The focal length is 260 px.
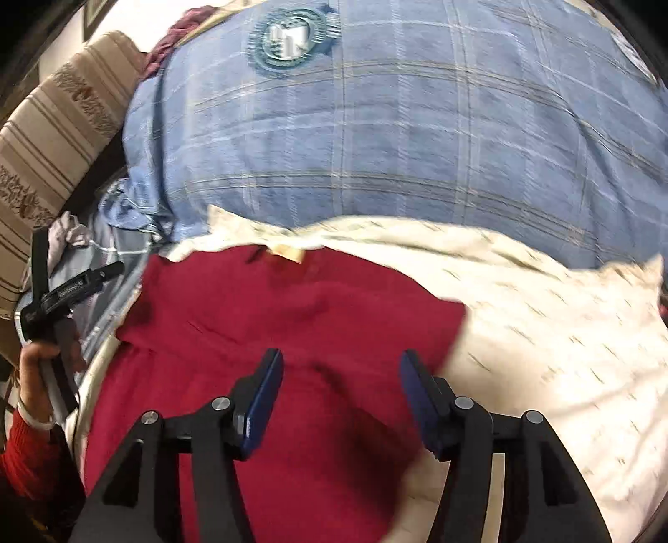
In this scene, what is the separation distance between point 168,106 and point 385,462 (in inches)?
25.97

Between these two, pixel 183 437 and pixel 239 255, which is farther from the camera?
pixel 239 255

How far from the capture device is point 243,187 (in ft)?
1.180

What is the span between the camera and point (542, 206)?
216 millimetres

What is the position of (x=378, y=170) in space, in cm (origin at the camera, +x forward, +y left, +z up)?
(28.5, -4.8, 13.8)

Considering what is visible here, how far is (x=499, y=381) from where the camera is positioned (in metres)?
0.166

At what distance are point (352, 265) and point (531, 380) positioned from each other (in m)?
0.218

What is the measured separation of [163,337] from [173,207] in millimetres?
344

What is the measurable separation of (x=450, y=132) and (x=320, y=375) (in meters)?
0.283

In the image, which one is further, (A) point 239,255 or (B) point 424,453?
(A) point 239,255

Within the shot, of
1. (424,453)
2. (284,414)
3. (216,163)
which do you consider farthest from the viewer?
(216,163)

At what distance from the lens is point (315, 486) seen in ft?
0.427

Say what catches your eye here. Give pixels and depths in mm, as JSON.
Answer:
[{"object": "dark red garment", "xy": [267, 318], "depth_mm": 245}, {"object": "blue checked quilt", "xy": [418, 138], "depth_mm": 250}]

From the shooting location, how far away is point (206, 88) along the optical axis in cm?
30.6

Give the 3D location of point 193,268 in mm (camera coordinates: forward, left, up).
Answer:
(314, 200, 24)

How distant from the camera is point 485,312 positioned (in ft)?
0.726

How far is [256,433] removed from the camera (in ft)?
0.231

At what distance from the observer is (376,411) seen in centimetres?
16.5
